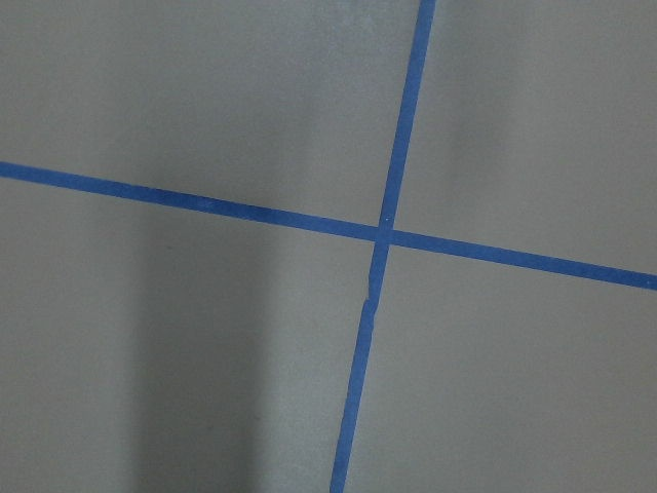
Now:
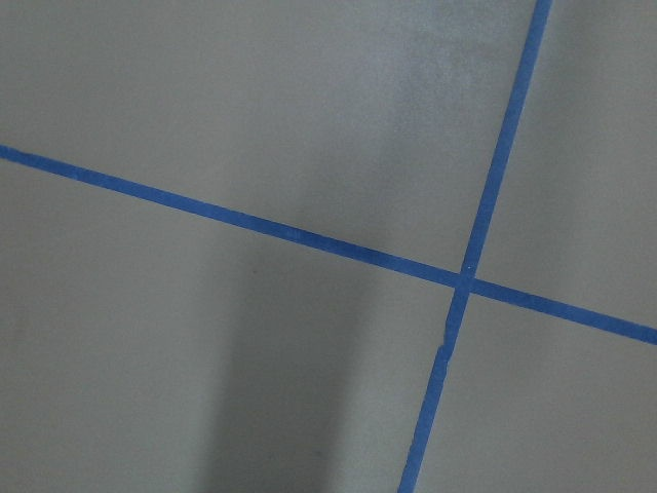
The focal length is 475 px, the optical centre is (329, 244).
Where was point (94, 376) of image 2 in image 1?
[14, 374]
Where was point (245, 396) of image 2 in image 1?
[176, 374]
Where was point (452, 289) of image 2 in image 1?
[371, 242]
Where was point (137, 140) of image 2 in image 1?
[16, 117]
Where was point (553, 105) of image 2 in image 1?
[458, 42]
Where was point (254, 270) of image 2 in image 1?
[167, 246]
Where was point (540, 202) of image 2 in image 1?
[451, 146]
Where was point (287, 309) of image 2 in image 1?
[208, 282]
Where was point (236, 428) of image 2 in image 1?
[171, 406]
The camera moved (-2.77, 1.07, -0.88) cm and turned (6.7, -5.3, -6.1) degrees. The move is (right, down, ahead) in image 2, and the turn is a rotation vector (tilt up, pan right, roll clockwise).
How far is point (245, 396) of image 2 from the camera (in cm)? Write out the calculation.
In image 1: (176, 374)
Lens distortion: small
With the camera's turn undone = (176, 374) rotated by (-6.7, 5.3, 6.1) degrees = (203, 416)
Shift in x = 203 - 245 = -42 px
Pixels from centre = 203 - 329 = -126 px
Depth = (focal length * move right - pixels from centre * move ahead) / shift = (475 * (-2.77) - (-126) * (-0.88)) / (-42) = (-1315.75 - 110.88) / (-42) = -1426.63 / (-42) = 34.0 cm
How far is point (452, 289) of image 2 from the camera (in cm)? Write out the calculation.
In image 1: (371, 242)
Lens distortion: small
With the camera's turn undone = (371, 242) rotated by (-6.7, 5.3, 6.1) degrees = (413, 305)
Shift in x = 413 - 452 = -39 px
Pixels from centre = 413 - 329 = 84 px
Depth = (focal length * move right - pixels from centre * move ahead) / shift = (475 * (-2.77) - 84 * (-0.88)) / (-39) = (-1315.75 - (-73.92)) / (-39) = -1241.83 / (-39) = 31.8 cm
